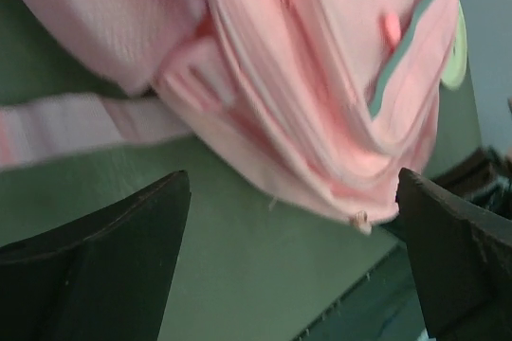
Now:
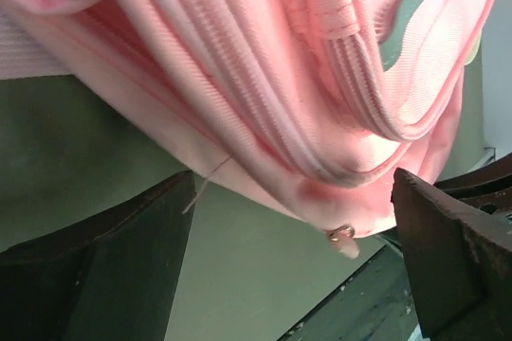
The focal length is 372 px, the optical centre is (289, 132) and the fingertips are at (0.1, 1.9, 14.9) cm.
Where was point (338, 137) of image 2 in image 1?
[351, 156]
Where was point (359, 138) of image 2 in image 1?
[364, 156]
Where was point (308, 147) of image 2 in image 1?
[333, 164]
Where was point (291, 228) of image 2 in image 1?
[325, 228]
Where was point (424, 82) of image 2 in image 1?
[400, 119]
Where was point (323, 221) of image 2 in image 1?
[347, 210]
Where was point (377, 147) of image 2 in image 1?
[376, 161]
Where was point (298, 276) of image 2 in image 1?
[333, 264]
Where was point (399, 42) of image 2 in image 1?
[380, 100]
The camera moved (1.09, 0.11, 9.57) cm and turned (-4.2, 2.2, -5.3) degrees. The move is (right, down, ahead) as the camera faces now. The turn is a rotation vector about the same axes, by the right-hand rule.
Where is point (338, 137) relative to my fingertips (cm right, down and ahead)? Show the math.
Same point in image 1: (351, 156)
Lens distortion: small
Corrected for the turn = (351, 156) rotated by (4.2, -2.2, 5.3) degrees = (335, 134)
Parallax in x = 335 - 338 = -3 px, too small to triangulate
Depth by eye ≈ 13.0 cm
Right of the camera = (x - centre x) × depth / focal length = (338 - 289) × 13.0 / 372 = 1.7 cm
Down from the camera = (y - centre y) × depth / focal length = (137 - 132) × 13.0 / 372 = 0.2 cm
From the fingertips = (right, down, depth) - fingertips = (1.7, 0.2, 13.0) - (0.1, 1.9, 14.9) = (1.6, -1.7, -1.9) cm
Between the fingers? no
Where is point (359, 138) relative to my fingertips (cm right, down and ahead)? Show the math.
Same point in image 1: (364, 156)
Lens distortion: small
Corrected for the turn = (364, 156) rotated by (4.2, -2.2, 5.3) degrees = (348, 135)
Parallax in x = 348 - 359 = -11 px
Pixels from centre = 348 - 289 = 59 px
Depth = (focal length × move right - pixels from centre × move ahead) / parallax = (372 × 1.09 - 59 × 9.57) / (-11) = (405.48 - 564.63) / (-11) = -159.15 / (-11) = 14.5 cm
Right of the camera = (x - centre x) × depth / focal length = (359 - 289) × 14.5 / 372 = 2.7 cm
Down from the camera = (y - centre y) × depth / focal length = (138 - 132) × 14.5 / 372 = 0.2 cm
From the fingertips = (right, down, depth) - fingertips = (2.7, 0.2, 14.5) - (0.1, 1.9, 14.9) = (2.6, -1.7, -0.4) cm
Between the fingers? maybe
